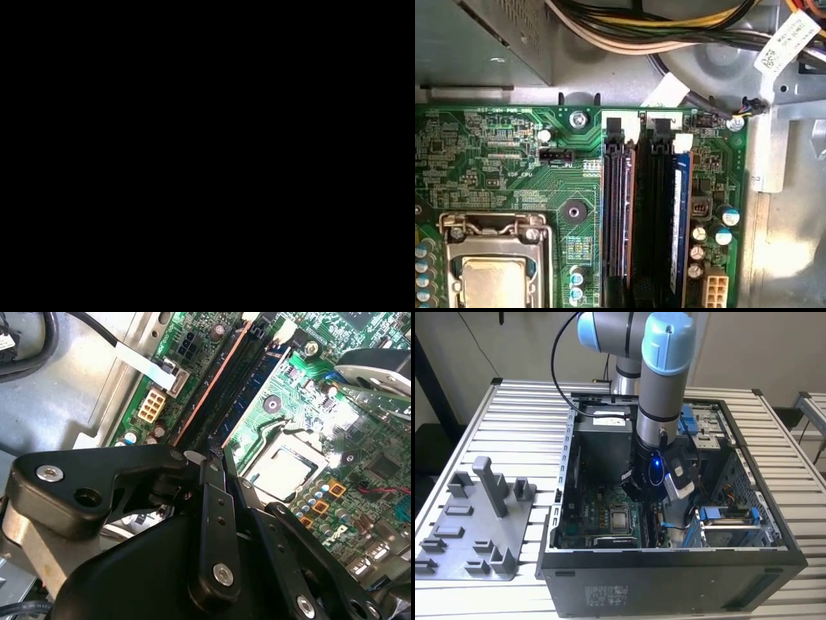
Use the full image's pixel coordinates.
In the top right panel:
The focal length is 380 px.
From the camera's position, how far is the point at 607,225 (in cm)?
16.8

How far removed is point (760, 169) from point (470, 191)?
140 millimetres

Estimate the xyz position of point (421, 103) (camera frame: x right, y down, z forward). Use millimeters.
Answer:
(-90, -23, 169)

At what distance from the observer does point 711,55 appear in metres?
0.19

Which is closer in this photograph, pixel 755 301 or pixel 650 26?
pixel 650 26

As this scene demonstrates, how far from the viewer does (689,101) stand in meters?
0.18

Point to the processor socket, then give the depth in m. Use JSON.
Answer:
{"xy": [493, 285], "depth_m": 0.173}

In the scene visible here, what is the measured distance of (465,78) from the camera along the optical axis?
0.15 metres

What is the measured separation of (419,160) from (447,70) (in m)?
0.06

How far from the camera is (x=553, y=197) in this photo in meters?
0.18

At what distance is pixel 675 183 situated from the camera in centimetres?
15.5

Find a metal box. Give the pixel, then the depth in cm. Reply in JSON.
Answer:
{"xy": [416, 12], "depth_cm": 6.2}

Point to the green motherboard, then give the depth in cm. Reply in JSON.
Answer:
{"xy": [513, 163], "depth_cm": 17.4}

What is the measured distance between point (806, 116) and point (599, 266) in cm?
11.2

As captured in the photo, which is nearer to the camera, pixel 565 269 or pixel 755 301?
pixel 565 269

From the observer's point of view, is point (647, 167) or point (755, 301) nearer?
point (647, 167)

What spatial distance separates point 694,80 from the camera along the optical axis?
187mm

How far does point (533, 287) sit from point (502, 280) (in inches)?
0.59

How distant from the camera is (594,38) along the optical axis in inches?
6.44

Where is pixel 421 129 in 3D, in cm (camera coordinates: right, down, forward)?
(-9.2, -1.1, 17.0)
